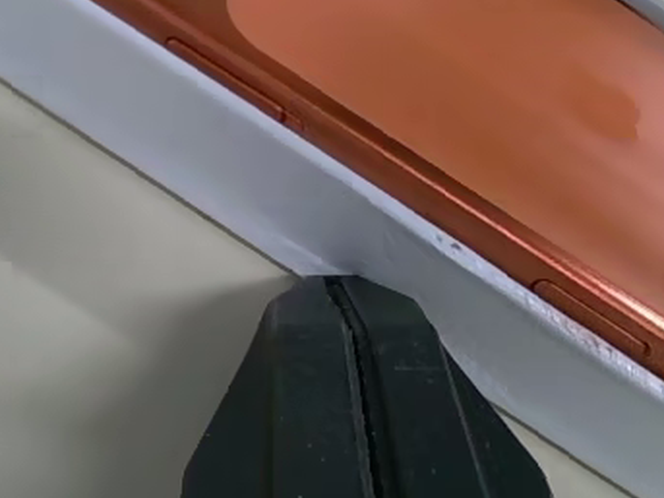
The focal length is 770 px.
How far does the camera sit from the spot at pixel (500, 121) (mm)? 103 mm
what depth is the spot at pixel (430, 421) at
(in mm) 65 mm
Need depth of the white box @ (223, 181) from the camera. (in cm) 9.5 cm
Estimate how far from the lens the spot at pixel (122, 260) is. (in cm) 9.4 cm
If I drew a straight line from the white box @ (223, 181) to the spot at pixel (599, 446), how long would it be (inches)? 2.4 in
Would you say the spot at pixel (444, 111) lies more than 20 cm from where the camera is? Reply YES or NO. NO
